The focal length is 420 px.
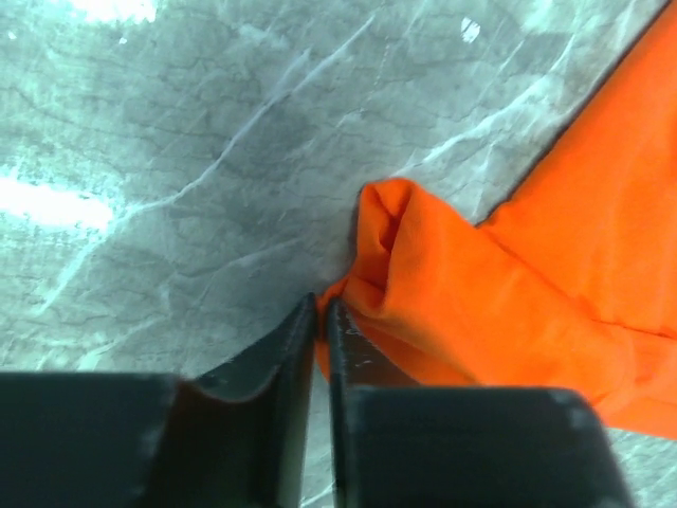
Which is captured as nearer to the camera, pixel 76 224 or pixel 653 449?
pixel 76 224

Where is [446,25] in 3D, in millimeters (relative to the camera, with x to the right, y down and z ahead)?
(34, -72, 129)

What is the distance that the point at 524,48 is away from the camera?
14.0 centimetres

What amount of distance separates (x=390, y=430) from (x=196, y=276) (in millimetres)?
115

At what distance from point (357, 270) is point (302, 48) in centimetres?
7.5

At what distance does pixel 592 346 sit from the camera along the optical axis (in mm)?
183

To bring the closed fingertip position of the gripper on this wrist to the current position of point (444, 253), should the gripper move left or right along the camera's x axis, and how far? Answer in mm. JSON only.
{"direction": "right", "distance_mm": 44}

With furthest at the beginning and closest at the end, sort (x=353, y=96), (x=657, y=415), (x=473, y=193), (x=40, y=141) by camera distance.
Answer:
(x=657, y=415) > (x=473, y=193) > (x=353, y=96) > (x=40, y=141)

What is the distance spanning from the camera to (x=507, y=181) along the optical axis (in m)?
0.16

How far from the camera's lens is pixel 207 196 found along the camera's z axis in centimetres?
12.5

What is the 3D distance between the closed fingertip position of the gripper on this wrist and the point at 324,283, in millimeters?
8

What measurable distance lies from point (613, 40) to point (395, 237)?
10.9 cm

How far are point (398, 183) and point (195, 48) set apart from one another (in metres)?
0.07

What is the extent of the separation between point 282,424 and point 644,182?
0.595ft

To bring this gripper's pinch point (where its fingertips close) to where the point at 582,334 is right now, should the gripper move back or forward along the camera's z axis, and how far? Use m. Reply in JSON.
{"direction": "forward", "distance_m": 0.032}

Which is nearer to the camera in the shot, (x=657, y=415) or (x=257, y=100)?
(x=257, y=100)

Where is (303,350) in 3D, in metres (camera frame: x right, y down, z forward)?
(-0.009, 0.024, 0.107)

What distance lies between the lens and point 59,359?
0.13m

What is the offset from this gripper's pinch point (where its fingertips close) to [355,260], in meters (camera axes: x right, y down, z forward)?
(0.013, -0.016, 0.001)

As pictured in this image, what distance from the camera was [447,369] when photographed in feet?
0.53

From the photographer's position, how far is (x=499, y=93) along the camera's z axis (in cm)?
14.4

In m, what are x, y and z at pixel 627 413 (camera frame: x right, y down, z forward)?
(0.174, 0.094, 0.245)

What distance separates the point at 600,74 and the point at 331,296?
13.1 centimetres

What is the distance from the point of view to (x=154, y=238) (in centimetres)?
12.5

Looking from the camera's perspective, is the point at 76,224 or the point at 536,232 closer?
the point at 76,224

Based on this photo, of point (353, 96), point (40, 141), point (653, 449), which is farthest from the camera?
point (653, 449)

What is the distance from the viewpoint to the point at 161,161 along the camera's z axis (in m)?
0.12
